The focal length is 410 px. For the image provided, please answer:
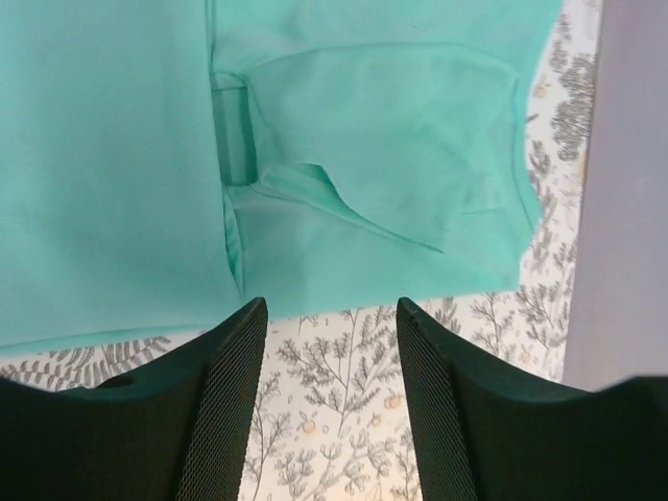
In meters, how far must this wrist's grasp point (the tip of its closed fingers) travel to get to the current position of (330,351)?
0.141

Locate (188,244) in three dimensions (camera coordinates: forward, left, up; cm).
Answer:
(23.2, 8.3, 0.6)

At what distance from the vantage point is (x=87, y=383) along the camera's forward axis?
0.227 metres

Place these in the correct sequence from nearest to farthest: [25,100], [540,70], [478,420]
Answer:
[478,420], [25,100], [540,70]

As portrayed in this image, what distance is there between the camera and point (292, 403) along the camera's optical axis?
0.280m

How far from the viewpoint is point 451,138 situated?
284mm

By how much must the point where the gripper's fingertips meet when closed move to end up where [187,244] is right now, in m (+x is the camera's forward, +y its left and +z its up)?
(0.083, 0.082, 0.025)

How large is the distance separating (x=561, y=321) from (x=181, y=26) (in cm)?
37.0

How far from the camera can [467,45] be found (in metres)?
0.274

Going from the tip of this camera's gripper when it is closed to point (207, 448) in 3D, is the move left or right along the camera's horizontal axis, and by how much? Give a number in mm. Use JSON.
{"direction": "left", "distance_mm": 25}

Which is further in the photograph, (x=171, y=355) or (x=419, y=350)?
(x=419, y=350)

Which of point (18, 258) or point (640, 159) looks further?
point (640, 159)

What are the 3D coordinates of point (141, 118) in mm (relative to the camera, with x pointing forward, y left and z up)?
(211, 100, 71)

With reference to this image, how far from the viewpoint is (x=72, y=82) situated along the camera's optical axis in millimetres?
197

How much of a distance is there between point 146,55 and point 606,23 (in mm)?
343

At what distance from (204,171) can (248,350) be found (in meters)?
0.138

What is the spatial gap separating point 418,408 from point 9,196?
21.1cm

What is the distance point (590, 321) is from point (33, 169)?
0.433 metres

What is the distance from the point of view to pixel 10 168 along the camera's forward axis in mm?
194

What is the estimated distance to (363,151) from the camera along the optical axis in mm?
262

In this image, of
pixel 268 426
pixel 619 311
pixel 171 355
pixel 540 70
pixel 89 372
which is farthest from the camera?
pixel 619 311

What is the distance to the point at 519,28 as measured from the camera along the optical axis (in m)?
0.287

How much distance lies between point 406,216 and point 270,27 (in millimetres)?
142

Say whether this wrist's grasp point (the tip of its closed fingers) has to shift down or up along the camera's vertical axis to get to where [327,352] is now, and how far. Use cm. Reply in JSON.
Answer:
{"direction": "down", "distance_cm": 4.8}

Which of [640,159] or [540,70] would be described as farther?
[640,159]

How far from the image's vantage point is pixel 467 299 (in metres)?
0.320

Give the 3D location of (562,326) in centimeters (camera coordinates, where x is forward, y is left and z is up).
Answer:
(36.9, -20.7, -6.5)
